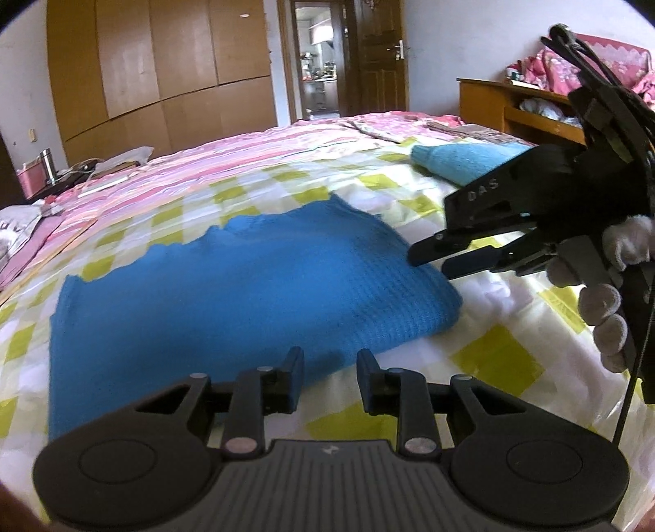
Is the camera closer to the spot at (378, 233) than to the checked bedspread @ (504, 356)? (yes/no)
no

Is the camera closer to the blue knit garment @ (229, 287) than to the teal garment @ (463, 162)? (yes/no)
yes

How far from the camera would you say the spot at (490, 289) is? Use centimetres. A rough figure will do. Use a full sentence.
The spot at (490, 289) lies at roughly 25 cm from the camera.

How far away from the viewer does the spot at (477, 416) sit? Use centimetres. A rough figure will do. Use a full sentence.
Relative to the camera, the spot at (477, 416) sits at a depth of 7 cm.

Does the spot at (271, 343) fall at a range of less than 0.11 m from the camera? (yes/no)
no

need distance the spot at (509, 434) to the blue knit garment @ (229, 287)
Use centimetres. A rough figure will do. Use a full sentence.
A string stretched from the spot at (509, 434) to the blue knit garment @ (229, 287) would measure 22 cm.

